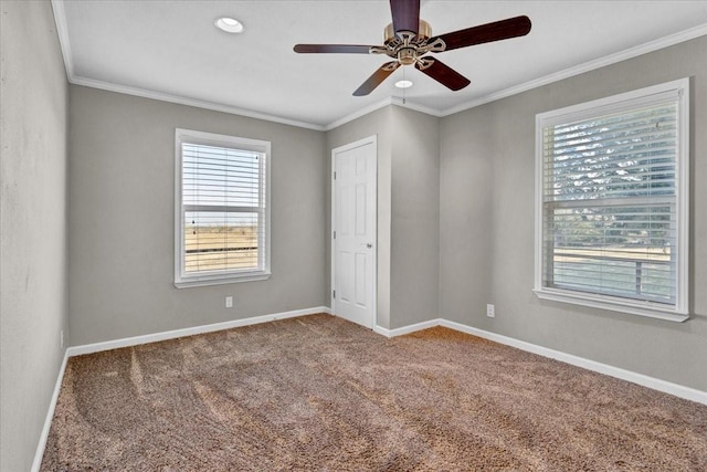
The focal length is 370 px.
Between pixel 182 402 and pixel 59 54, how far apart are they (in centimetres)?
254

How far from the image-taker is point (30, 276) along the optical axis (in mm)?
1686

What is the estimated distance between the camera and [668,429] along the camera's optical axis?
2158 mm

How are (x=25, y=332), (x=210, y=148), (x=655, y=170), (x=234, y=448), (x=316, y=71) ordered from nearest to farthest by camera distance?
1. (x=25, y=332)
2. (x=234, y=448)
3. (x=655, y=170)
4. (x=316, y=71)
5. (x=210, y=148)

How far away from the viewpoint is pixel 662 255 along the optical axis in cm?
263

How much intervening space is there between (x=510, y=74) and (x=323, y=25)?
1.76m

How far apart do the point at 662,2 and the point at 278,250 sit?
12.9 ft

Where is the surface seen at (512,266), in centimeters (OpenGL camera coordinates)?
(154, -30, -360)

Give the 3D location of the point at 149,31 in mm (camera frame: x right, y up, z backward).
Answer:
(-1392, 1395, -2539)

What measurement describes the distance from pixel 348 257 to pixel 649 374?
9.71 feet

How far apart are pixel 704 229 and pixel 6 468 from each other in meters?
3.79

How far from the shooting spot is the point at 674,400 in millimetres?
2496

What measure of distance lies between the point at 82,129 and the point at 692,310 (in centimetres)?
499

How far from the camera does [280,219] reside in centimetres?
455

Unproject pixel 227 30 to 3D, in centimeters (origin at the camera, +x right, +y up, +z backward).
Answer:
(-86, 139, -252)

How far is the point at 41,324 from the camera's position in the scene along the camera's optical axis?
1.97m

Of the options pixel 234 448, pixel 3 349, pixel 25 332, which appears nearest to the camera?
pixel 3 349

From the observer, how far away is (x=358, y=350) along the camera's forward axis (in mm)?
3477

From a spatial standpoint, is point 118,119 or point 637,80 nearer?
point 637,80

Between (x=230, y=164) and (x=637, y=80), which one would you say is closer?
(x=637, y=80)

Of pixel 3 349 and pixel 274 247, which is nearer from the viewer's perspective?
pixel 3 349

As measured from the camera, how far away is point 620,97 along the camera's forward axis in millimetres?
2812

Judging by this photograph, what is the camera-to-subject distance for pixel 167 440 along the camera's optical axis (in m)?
2.05
